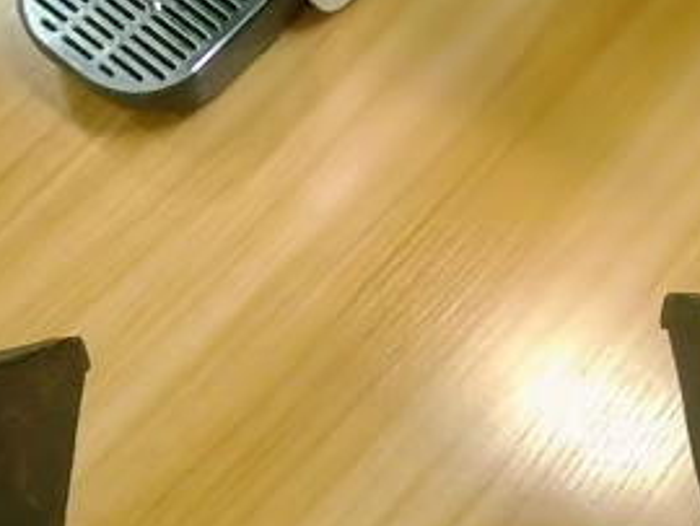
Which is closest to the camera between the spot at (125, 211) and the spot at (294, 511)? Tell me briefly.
The spot at (294, 511).
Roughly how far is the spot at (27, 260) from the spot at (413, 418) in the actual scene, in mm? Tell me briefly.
Close to 165 mm.
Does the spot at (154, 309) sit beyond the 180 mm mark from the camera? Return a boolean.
True
